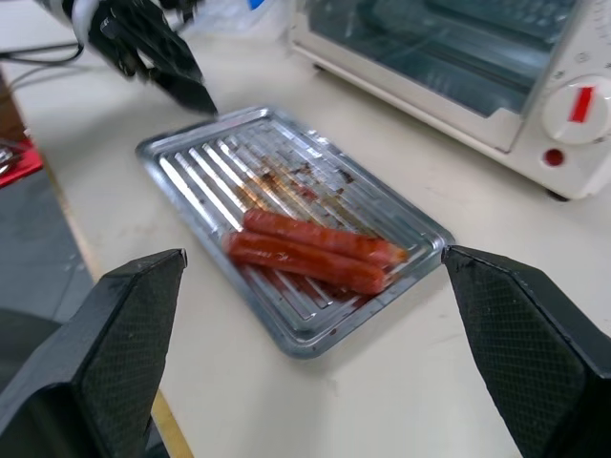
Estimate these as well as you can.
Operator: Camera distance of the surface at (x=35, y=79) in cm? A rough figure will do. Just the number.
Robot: 43
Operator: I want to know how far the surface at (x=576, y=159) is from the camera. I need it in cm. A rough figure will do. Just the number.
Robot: 27
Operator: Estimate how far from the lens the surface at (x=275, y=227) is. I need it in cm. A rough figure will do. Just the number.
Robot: 24
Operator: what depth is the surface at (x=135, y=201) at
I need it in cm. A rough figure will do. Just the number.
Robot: 29
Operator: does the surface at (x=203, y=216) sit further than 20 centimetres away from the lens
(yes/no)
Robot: yes
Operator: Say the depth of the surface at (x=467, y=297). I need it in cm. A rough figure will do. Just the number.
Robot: 9
